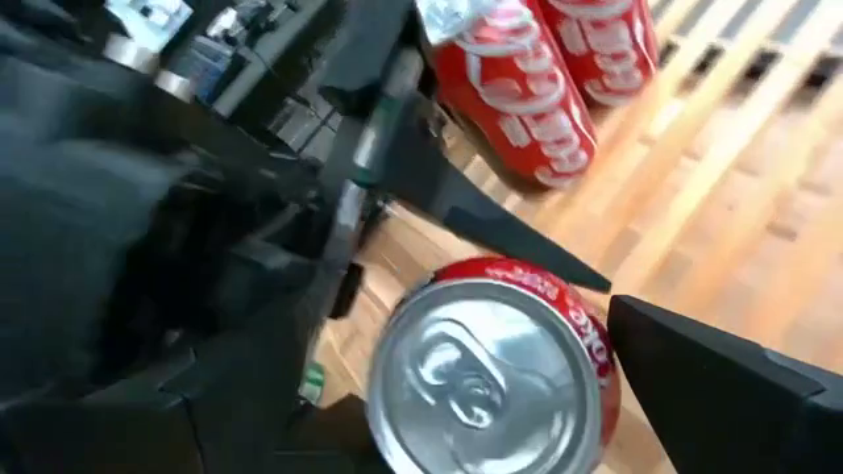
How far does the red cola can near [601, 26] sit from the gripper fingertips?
Around 7.2 inches
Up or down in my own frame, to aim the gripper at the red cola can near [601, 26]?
Up
